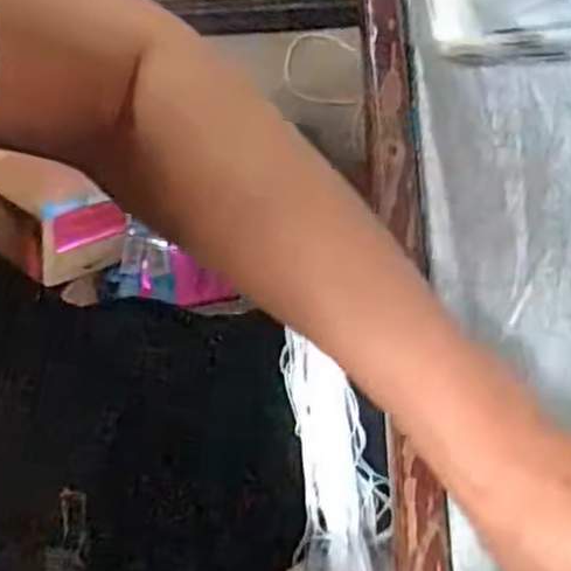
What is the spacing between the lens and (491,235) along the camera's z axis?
0.36 meters

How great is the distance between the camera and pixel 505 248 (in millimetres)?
357

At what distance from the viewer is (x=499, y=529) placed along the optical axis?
0.27 meters

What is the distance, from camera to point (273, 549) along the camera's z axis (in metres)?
0.56

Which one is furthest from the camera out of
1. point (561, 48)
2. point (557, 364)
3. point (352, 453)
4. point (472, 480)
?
point (352, 453)

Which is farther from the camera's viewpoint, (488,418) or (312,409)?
(312,409)

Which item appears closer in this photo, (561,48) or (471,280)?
(471,280)

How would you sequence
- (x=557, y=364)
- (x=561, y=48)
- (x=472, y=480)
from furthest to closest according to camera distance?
(x=561, y=48) → (x=557, y=364) → (x=472, y=480)

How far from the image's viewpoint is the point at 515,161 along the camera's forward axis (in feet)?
1.23

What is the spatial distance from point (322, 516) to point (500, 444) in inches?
10.73

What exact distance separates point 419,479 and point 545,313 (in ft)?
0.32

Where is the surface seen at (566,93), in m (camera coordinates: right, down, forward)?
(0.152, -0.103, 0.382)

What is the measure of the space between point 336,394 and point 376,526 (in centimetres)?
10.5

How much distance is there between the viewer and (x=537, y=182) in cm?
37.0

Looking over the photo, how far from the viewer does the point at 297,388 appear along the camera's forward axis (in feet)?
1.71

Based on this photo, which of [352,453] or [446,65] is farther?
[352,453]

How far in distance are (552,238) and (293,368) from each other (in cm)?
22.1

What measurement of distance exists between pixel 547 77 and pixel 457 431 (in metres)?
0.22

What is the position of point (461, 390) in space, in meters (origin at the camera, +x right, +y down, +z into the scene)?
(0.065, 0.039, 0.276)

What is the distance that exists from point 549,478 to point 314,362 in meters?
0.27

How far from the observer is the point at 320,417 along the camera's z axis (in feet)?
1.70

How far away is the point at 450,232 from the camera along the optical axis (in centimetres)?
36.1

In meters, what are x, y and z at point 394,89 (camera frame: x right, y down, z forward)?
(0.057, -0.104, 0.383)
